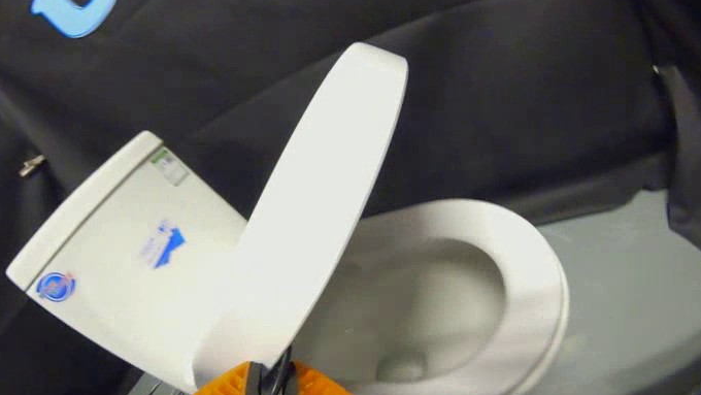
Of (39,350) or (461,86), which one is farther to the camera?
(39,350)

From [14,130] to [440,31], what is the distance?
143.6 cm

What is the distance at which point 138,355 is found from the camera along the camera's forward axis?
13.12 inches

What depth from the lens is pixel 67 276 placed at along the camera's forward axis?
0.29 m

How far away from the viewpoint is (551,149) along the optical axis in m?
0.60

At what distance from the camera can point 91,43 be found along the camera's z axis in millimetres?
607

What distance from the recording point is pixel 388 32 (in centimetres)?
53.3

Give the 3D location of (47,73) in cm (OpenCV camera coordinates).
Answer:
(-91.3, -50.1, 68.2)

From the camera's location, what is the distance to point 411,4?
48.6cm

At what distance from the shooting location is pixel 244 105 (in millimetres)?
687

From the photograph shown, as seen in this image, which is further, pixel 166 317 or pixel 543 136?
pixel 543 136

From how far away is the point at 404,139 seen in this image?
2.215 feet

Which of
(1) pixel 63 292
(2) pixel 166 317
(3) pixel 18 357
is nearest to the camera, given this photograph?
(1) pixel 63 292

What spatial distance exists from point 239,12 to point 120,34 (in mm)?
338

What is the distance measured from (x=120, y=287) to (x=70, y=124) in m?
0.88

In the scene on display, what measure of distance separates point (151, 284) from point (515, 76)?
2.332ft

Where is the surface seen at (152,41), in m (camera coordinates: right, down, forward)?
(-0.421, -0.428, 0.600)

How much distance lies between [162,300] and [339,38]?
0.58 m

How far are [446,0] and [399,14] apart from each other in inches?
3.69

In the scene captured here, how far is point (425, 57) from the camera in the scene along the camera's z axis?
0.55 meters

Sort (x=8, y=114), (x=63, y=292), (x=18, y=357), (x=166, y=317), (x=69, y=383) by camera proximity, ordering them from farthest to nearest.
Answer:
1. (x=8, y=114)
2. (x=69, y=383)
3. (x=18, y=357)
4. (x=166, y=317)
5. (x=63, y=292)

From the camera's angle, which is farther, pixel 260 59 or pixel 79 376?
pixel 79 376

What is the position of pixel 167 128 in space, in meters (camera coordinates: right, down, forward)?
(-0.460, -0.217, 0.766)
